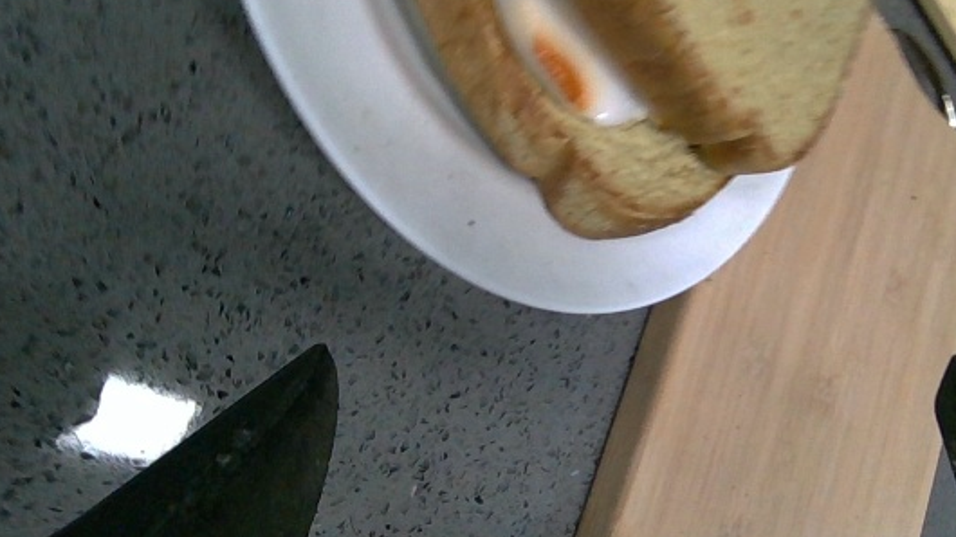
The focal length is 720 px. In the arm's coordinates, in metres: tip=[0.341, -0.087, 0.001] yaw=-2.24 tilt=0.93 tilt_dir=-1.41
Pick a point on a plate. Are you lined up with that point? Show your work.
Plate: pixel (329, 24)
Spot straight below the gripper: (337, 349)
Offset right in the picture ~ -0.022 m
Offset up in the picture ~ 0.064 m
Picture right, in the arm's axes = (cos(yaw), sin(yaw)) = (cos(-2.24), sin(-2.24)) = (-0.620, -0.784)
Picture up, in the arm's axes = (-sin(yaw), cos(yaw)) = (0.784, -0.620)
Move = offset right * picture right + offset up * picture up = -0.022 * (-0.620, -0.784) + 0.064 * (0.784, -0.620) = (0.064, -0.022) m
Target = tip + move = (0.341, -0.087) + (0.064, -0.022) = (0.405, -0.109) m
Length of the move = sqrt(0.064**2 + (-0.022)**2) = 0.068 m
Lined up (within 0.02 m)? 0.068 >= 0.02, so no
